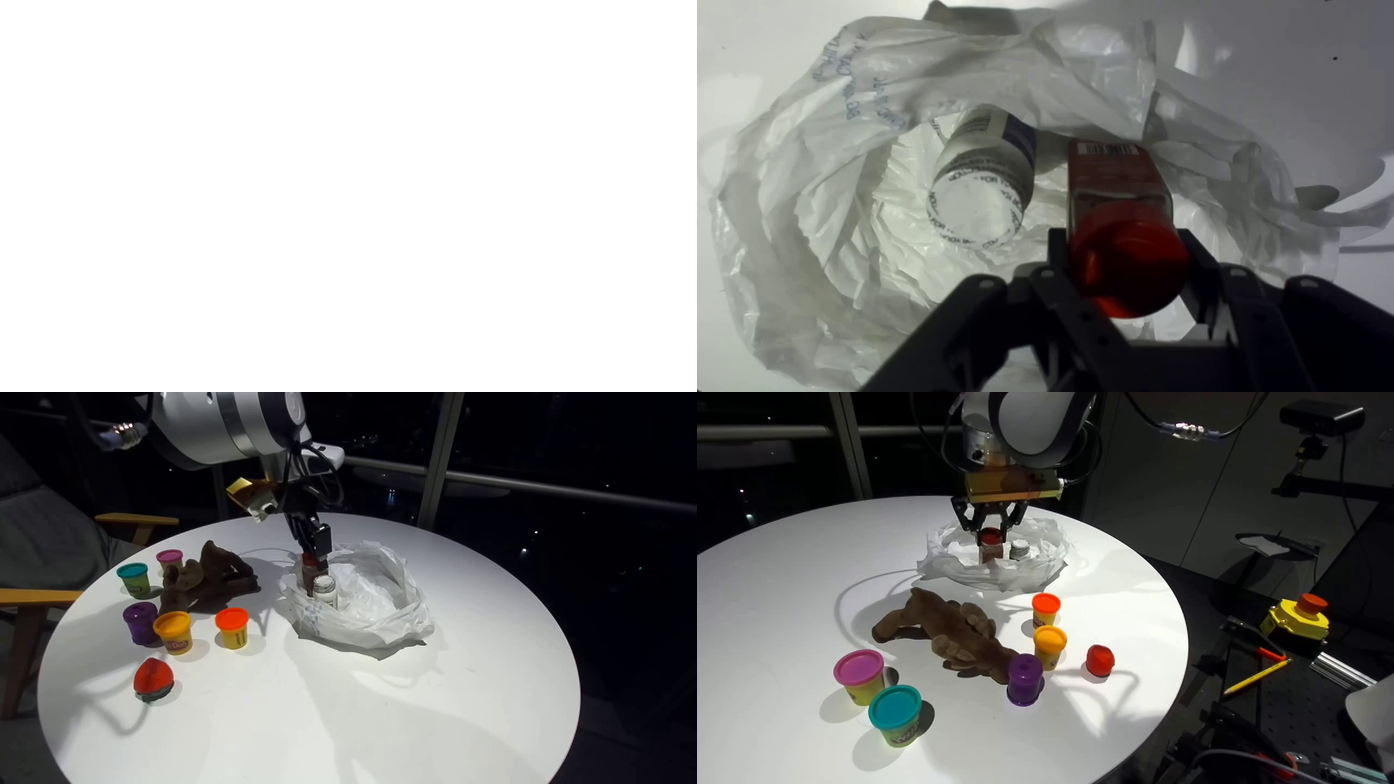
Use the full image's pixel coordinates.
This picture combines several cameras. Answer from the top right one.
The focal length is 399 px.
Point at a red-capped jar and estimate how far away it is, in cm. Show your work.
Position in the image: (1122, 217)
Opposite edges: (1067, 229), (1175, 229)
Apparent span = 1175 - 1067 = 108 px
Real span ≈ 4.0 cm
Depth = focal length × real span / apparent span = 399 × 4.0 / 108 = 14.8 cm
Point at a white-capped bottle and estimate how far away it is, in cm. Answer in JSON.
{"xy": [977, 196], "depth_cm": 16.1}
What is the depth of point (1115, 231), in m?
0.140
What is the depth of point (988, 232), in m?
0.170
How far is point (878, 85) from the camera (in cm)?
15.1
